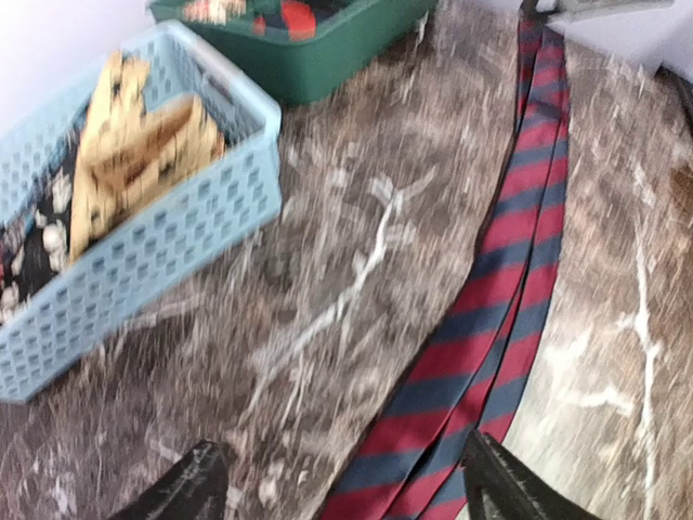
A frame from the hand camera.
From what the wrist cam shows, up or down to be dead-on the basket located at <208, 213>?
Looks like up.
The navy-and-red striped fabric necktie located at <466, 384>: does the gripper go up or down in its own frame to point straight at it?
Move down.
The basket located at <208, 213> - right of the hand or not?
nope
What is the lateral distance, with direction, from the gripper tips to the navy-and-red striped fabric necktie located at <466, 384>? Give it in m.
Around 0.074 m right.
